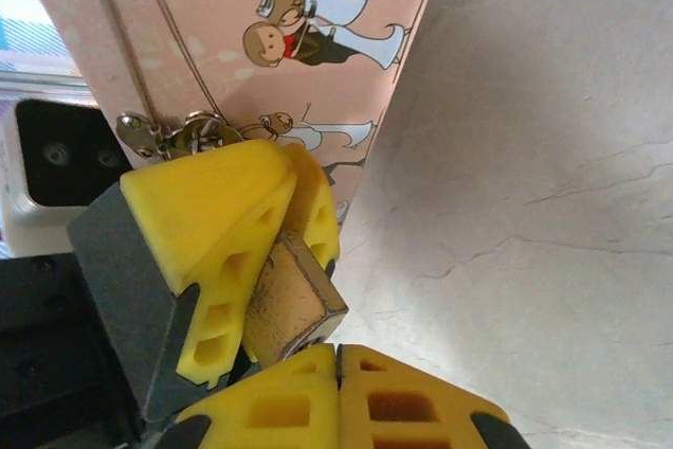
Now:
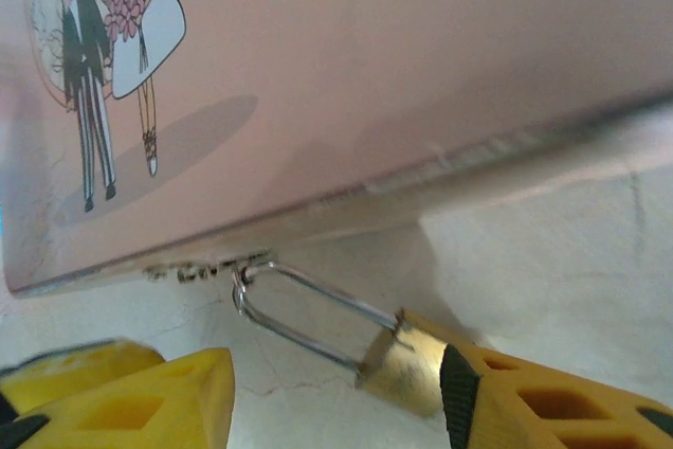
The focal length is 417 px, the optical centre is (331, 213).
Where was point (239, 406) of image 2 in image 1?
[421, 294]
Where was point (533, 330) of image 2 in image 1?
out of view
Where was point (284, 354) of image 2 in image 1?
[458, 233]
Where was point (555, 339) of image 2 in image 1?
out of view
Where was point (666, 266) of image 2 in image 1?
out of view
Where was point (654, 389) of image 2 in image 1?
out of view
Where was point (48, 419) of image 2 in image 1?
on the gripper
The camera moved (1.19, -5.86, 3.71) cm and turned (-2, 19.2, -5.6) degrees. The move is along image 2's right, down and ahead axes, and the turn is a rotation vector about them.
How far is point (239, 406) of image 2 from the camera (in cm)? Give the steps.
In image 1: (421, 294)
Lens distortion: small
Without the rotation = (421, 294) rotated by (2, -19.2, 5.6) degrees = (272, 279)
Shift in y = 279 − 406 = -127 px
Pixels from centre = 279 − 213 = 66 px
Depth = (focal length × move down − pixels from centre × move ahead) / shift = (417 × (-5.86) − 66 × 3.71) / (-127) = (-2443.62 − 244.86) / (-127) = -2688.48 / (-127) = 21.2 cm
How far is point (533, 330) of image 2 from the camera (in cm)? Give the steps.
In image 1: out of view, so can't triangulate
Estimated depth ≈ 12.2 cm
